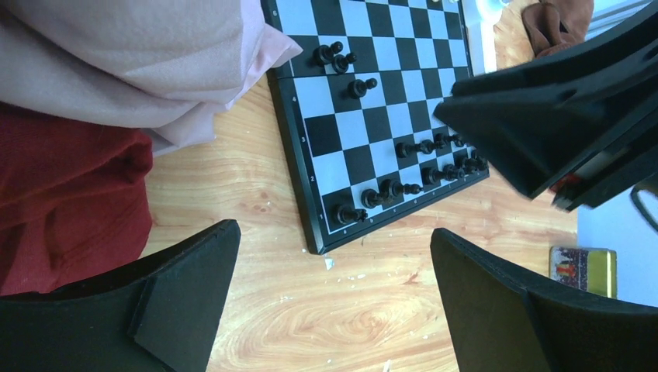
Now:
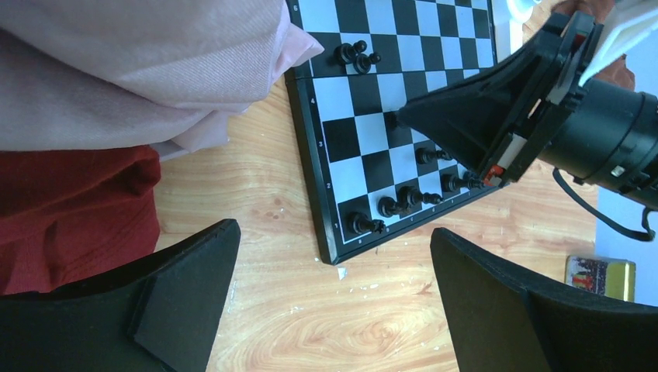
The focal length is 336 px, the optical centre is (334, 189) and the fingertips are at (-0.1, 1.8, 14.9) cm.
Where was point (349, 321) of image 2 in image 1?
[338, 310]
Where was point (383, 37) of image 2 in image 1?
[360, 39]
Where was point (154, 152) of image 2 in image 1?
[148, 138]
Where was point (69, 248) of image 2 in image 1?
[67, 235]
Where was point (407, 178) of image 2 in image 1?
[388, 171]
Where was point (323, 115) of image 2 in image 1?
[305, 113]
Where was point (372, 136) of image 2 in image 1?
[352, 131]
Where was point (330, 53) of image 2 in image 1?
[309, 55]
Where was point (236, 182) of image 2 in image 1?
[224, 177]
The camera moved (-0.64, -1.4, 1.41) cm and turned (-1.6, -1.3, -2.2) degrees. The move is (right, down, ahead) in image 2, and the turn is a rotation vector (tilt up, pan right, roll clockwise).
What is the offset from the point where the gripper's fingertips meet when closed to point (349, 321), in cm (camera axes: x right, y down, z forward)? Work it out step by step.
Same point in image 1: (338, 310)
Lens distortion: small
Without the rotation = (338, 310) rotated by (1.6, 1.3, 2.2) degrees = (341, 300)
Shift in y = 300 - 321 = -21 px
Pixels from centre = 300 - 189 = 111 px
Depth = (focal length * move down - pixels from centre * move ahead) / shift = (336 * (-1.4) - 111 * 1.41) / (-21) = (-470.4 - 156.51) / (-21) = -626.91 / (-21) = 29.9 cm
Right of the camera = (x - centre x) * depth / focal length = (349 - 334) * 29.9 / 336 = 1.3 cm
Down from the camera = (y - centre y) * depth / focal length = (321 - 189) * 29.9 / 336 = 11.7 cm
Offset = (right, down, depth) - fingertips = (1.3, 11.7, 29.9) - (-0.1, 1.8, 14.9) = (1.4, 9.9, 15.0) cm
Between the fingers? no
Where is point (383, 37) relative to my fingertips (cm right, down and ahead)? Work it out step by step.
Same point in image 1: (360, 39)
Lens distortion: small
Without the rotation = (360, 39) rotated by (1.6, 1.3, 2.2) degrees = (374, 29)
Shift in x = 374 - 383 = -9 px, too small to triangulate
Estimated depth: about 28.4 cm
Right of the camera = (x - centre x) * depth / focal length = (383 - 334) * 28.4 / 336 = 4.1 cm
Down from the camera = (y - centre y) * depth / focal length = (37 - 189) * 28.4 / 336 = -12.8 cm
Offset = (right, down, depth) - fingertips = (4.1, -12.8, 28.4) - (-0.1, 1.8, 14.9) = (4.2, -14.6, 13.5) cm
Between the fingers? no
